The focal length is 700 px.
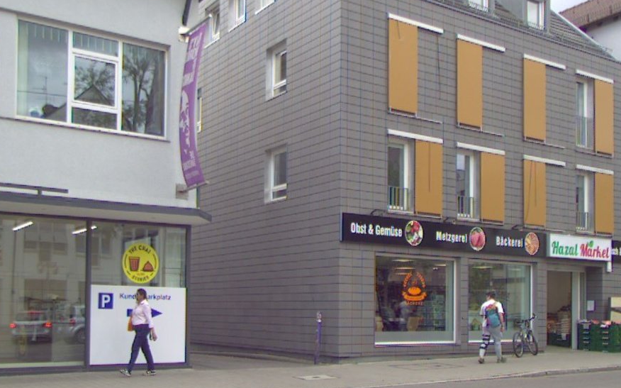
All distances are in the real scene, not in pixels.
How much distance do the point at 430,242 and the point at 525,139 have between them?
16.2 ft

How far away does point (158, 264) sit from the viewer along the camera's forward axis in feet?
48.3

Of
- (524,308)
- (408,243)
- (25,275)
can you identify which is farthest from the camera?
(524,308)

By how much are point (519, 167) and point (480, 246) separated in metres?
2.84

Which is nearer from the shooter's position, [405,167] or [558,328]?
[405,167]

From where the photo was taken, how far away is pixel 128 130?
14226mm

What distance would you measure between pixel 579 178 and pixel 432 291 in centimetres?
664

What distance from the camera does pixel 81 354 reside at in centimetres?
1312

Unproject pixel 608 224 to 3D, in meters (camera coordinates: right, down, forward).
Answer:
(9.44, 1.02, 23.34)

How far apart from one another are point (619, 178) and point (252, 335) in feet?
50.4

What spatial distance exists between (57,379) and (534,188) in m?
15.0

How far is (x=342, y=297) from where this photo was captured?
1664 centimetres

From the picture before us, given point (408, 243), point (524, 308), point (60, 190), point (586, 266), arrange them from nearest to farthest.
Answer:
point (60, 190)
point (408, 243)
point (524, 308)
point (586, 266)

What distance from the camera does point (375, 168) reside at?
58.0 feet

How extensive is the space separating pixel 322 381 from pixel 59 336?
17.8 feet

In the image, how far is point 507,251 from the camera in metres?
20.3

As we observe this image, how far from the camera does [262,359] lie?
1556cm

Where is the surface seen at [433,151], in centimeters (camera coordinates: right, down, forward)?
(315, -102, 1888)

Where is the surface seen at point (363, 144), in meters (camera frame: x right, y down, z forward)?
(1.25, -1.13, 17.51)

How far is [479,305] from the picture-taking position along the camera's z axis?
1737cm

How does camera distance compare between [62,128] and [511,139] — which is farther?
[511,139]

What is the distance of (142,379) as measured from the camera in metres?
11.4
